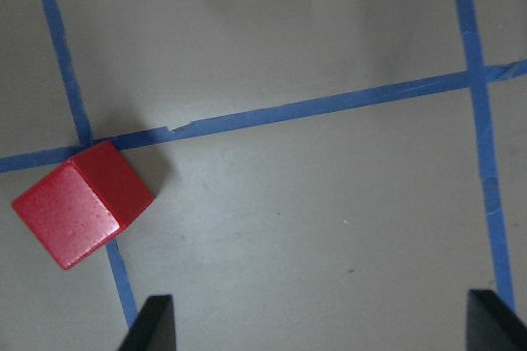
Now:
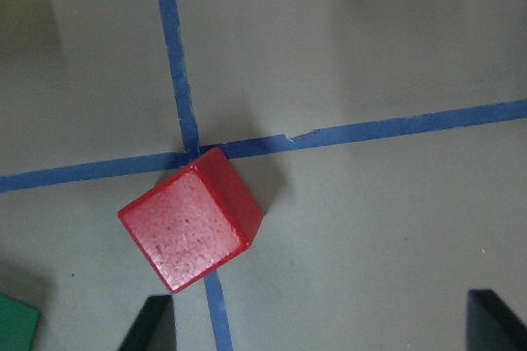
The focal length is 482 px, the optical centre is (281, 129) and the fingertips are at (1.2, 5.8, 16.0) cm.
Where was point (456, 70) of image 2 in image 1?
[310, 65]
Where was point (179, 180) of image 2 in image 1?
[60, 173]
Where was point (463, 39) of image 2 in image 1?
[314, 37]
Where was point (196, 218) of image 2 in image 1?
[77, 206]
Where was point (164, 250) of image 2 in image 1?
[54, 234]
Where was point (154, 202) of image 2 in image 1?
[41, 193]
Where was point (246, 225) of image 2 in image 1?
[130, 208]
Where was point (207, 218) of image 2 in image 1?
[87, 205]
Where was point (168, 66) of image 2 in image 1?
[58, 70]
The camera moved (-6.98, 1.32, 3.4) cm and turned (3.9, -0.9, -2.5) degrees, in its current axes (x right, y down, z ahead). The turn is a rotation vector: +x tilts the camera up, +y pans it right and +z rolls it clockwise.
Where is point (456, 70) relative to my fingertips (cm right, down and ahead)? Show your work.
In image 1: (310, 65)
Lens distortion: small
With the camera's turn undone = (310, 65) rotated by (-3.9, 0.9, 2.5) degrees = (319, 100)
Shift in x = 319 - 456 = -137 px
Pixels from centre = 319 - 281 = 38 px
Depth = (focal length * move right - pixels from centre * move ahead) / shift = (482 * (-6.98) - 38 * 3.4) / (-137) = (-3364.36 - 129.2) / (-137) = -3493.56 / (-137) = 25.5 cm
Right of the camera = (x - centre x) * depth / focal length = (456 - 281) * 25.5 / 482 = 9.3 cm
Down from the camera = (y - centre y) * depth / focal length = (70 - 129) * 25.5 / 482 = -3.1 cm
Offset = (right, down, depth) - fingertips = (9.3, -3.1, 25.5) - (1.2, 5.8, 16.0) = (8.1, -8.9, 9.5) cm
Would the fingertips close on that exact spot? no
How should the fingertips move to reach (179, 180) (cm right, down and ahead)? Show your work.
In image 1: (60, 173)
Lens distortion: small
With the camera's turn undone = (60, 173) rotated by (-3.9, 0.9, 2.5) degrees = (65, 196)
Shift in x = 65 - 179 = -114 px
Pixels from centre = 65 - 281 = -216 px
Depth = (focal length * move right - pixels from centre * move ahead) / shift = (482 * (-6.98) - (-216) * 3.4) / (-114) = (-3364.36 - (-734.4)) / (-114) = -2629.96 / (-114) = 23.1 cm
Right of the camera = (x - centre x) * depth / focal length = (179 - 281) * 23.1 / 482 = -4.9 cm
Down from the camera = (y - centre y) * depth / focal length = (180 - 129) * 23.1 / 482 = 2.4 cm
Offset = (right, down, depth) - fingertips = (-4.9, 2.4, 23.1) - (1.2, 5.8, 16.0) = (-6.1, -3.4, 7.1) cm
Would the fingertips close on that exact spot? no
